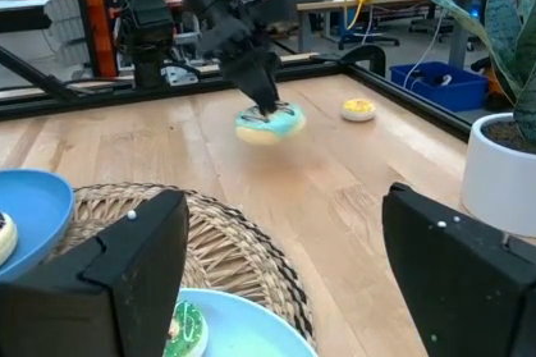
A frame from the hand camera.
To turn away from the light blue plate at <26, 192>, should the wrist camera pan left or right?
right
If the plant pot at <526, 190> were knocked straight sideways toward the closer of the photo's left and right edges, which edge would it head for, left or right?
right
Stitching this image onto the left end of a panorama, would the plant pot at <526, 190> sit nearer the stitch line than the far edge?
yes
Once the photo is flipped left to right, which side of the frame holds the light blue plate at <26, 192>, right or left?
right
